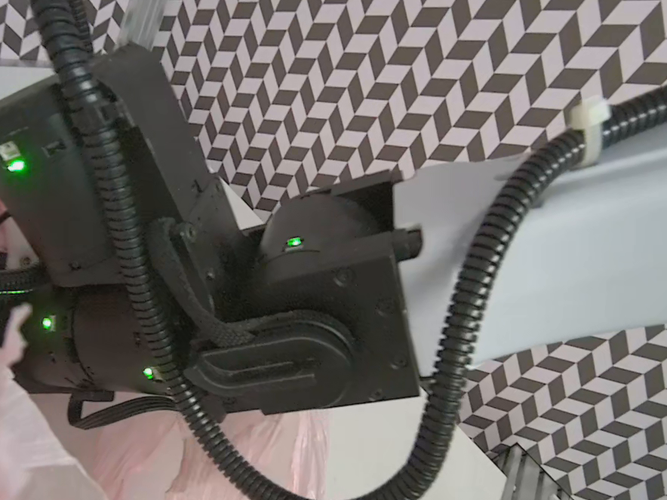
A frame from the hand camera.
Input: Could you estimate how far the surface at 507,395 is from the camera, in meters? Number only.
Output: 0.653
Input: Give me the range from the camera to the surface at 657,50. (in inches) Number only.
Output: 20.8
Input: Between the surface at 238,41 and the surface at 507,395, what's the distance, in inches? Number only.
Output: 20.8
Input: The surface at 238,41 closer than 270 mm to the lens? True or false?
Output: False
